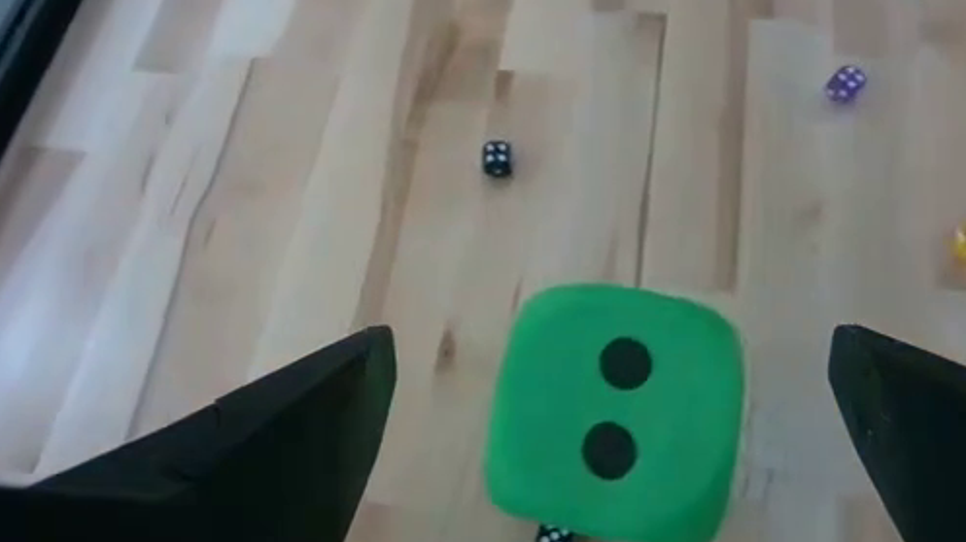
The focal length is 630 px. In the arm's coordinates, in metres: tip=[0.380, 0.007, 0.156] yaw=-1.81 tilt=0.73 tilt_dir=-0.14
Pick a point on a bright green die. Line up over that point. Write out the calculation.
Bright green die: pixel (613, 445)
Where the gripper would land: (620, 410)
Offset right in the image ≈ -0.003 m
Offset up in the image ≈ -0.010 m
Image right, in the arm's axes = (cos(yaw), sin(yaw)) = (cos(-1.81), sin(-1.81)) = (-0.237, -0.972)
Image up, in the arm's axes = (-sin(yaw), cos(yaw)) = (0.972, -0.237)
Move = offset right × image right + offset up × image up = -0.003 × (-0.237, -0.972) + (-0.010) × (0.972, -0.237) = (-0.009, 0.005) m
Target = tip + move = (0.380, 0.007) + (-0.009, 0.005) = (0.371, 0.012) m
Length of the move = √((-0.009)² + 0.005²) = 0.010 m
Lined up already (within 0.02 m)? 0.010 < 0.02, so yes
